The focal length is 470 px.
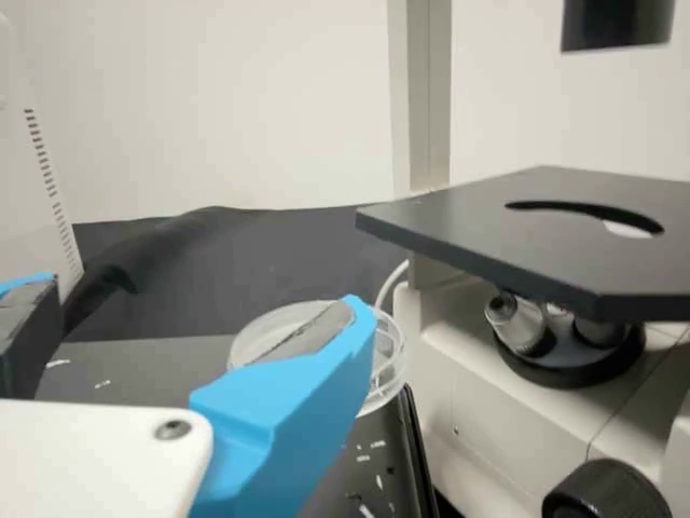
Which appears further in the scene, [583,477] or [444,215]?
[444,215]

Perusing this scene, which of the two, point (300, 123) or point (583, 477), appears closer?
point (583, 477)

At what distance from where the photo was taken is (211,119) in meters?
1.072

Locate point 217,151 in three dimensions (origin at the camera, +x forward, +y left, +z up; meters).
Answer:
(1.097, 0.300, 0.248)

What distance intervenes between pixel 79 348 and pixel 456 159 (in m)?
0.894

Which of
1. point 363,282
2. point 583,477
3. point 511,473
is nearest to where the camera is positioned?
point 583,477

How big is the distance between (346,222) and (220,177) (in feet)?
1.201

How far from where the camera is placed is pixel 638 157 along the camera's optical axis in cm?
100.1

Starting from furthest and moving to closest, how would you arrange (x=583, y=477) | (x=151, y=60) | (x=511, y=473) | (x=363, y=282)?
(x=151, y=60), (x=363, y=282), (x=511, y=473), (x=583, y=477)

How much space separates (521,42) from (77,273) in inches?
35.41

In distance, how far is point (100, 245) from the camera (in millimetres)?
964

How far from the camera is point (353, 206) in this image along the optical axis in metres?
1.088

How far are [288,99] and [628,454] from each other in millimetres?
980

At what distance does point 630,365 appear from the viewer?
0.245 meters

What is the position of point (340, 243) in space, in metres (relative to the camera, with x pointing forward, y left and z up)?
(0.835, 0.010, 0.026)

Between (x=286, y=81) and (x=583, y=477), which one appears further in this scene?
(x=286, y=81)

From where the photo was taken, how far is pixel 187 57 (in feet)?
3.381

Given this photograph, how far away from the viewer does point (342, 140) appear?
3.523ft

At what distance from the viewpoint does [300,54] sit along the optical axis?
1.016 m

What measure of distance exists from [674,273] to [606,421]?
0.293 ft

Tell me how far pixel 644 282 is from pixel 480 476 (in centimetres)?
17.4

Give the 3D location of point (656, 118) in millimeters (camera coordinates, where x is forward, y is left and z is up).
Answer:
(973, -635, 286)

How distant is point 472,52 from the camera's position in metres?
0.959
